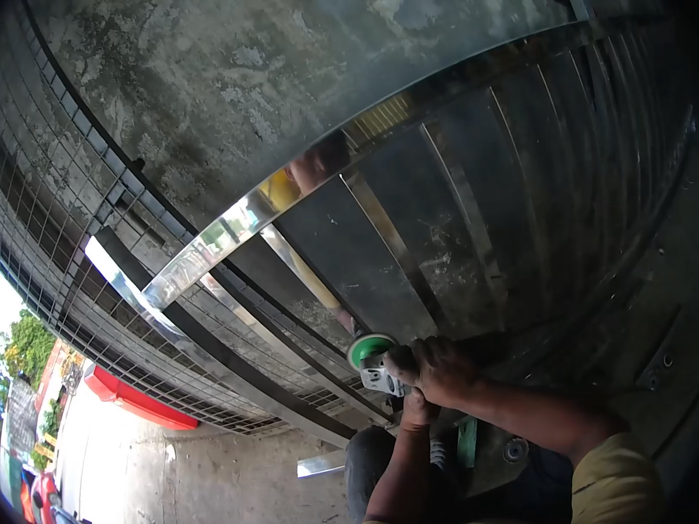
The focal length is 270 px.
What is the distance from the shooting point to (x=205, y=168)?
461 millimetres

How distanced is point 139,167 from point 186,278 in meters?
0.221

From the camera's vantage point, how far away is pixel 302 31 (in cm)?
34.0

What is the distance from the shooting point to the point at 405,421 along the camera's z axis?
40.5cm

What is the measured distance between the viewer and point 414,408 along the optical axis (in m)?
0.381

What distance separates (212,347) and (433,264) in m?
0.594

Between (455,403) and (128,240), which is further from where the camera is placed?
(128,240)

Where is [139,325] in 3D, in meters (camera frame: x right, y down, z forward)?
(-0.598, 0.192, 0.585)

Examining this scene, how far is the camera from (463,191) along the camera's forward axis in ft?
1.184

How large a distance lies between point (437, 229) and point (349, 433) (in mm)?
591

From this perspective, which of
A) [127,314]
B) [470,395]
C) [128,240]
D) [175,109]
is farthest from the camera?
[127,314]

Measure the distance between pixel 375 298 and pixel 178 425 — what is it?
1659mm

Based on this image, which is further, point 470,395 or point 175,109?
point 175,109

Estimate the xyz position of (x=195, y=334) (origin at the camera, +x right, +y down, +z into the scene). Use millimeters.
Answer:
(-271, 132, 411)

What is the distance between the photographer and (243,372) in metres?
0.462

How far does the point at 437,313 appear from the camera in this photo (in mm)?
459

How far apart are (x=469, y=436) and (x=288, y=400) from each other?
1.903ft

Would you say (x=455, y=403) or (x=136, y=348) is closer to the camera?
(x=455, y=403)

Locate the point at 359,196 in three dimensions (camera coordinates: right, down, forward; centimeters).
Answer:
(1.4, -8.6, 34.4)

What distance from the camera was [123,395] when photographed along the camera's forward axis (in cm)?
79.3

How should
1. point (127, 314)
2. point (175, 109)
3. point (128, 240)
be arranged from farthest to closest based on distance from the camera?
point (127, 314) > point (128, 240) > point (175, 109)

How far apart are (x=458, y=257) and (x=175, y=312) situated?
726 millimetres

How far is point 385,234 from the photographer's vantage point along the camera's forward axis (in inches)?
14.98
